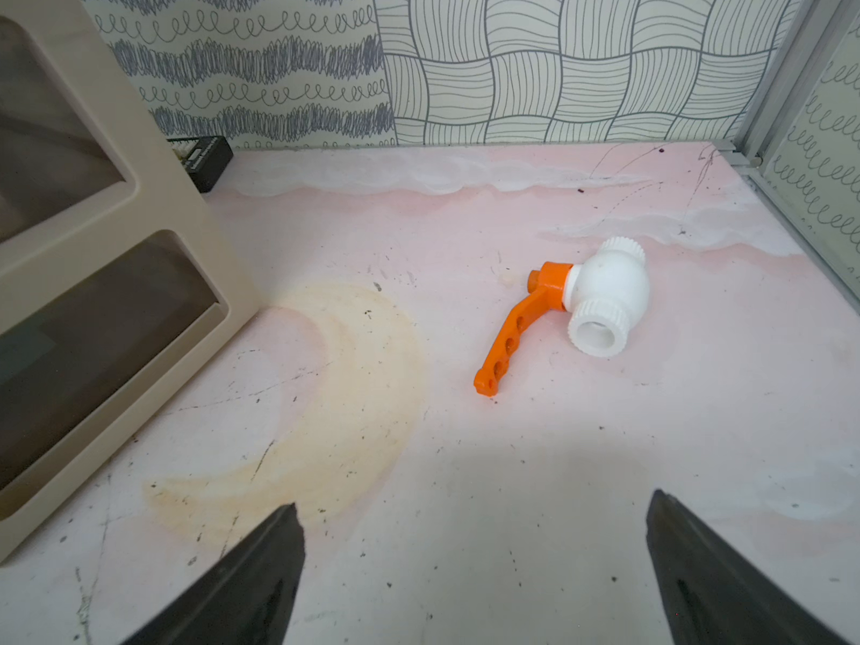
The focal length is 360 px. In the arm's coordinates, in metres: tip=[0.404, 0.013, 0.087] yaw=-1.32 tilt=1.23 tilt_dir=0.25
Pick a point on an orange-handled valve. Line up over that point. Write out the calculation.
Orange-handled valve: at (547, 280)
Where the gripper would land: (475, 579)
Error right in the image: about 0.043 m
Error up in the image: about 0.133 m
Image right, in the arm's axes = (cos(yaw), sin(yaw)) = (cos(-1.32), sin(-1.32)) = (0.248, -0.969)
Image up, in the arm's axes = (-sin(yaw), cos(yaw)) = (0.969, 0.248)
Move = error right * image right + error up * image up = 0.043 * (0.248, -0.969) + 0.133 * (0.969, 0.248) = (0.140, -0.009) m
Goal = tip + move = (0.404, 0.013) + (0.140, -0.009) = (0.544, 0.004) m
Distance to move = sqrt(0.140^2 + (-0.009)^2) = 0.140 m
Already lined up (within 0.02 m)? 0.140 >= 0.02, so no
